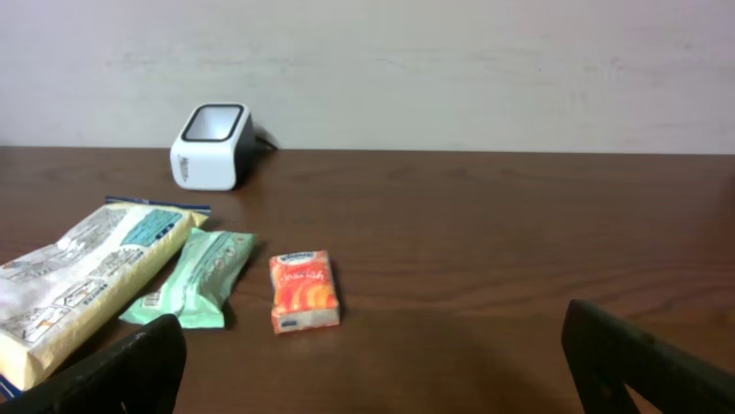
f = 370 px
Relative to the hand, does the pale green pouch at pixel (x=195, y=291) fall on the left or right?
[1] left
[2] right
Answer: 1
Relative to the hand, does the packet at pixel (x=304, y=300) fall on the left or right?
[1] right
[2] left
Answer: 2
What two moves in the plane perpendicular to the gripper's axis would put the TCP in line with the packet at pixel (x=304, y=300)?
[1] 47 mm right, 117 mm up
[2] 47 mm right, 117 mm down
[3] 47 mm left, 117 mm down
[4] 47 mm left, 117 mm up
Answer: 3
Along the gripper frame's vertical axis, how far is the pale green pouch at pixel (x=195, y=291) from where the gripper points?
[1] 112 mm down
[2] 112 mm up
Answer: 1
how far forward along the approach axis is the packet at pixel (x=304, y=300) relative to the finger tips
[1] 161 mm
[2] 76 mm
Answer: 1
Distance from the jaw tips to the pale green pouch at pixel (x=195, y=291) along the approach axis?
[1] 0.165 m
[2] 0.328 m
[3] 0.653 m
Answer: 1
